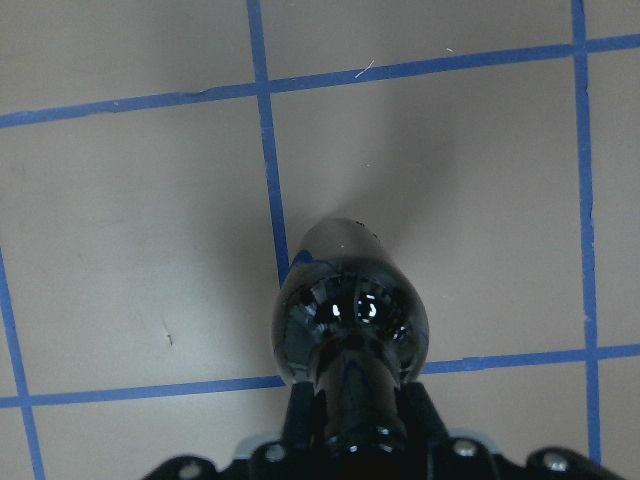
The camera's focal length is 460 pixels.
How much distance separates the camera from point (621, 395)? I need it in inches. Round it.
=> 15 inches from the camera.
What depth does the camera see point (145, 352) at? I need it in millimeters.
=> 392 millimeters.
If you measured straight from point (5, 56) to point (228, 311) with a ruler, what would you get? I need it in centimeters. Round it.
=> That's roughly 27 centimeters.
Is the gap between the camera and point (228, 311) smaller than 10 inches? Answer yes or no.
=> no
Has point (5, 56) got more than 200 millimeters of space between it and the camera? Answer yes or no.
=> yes
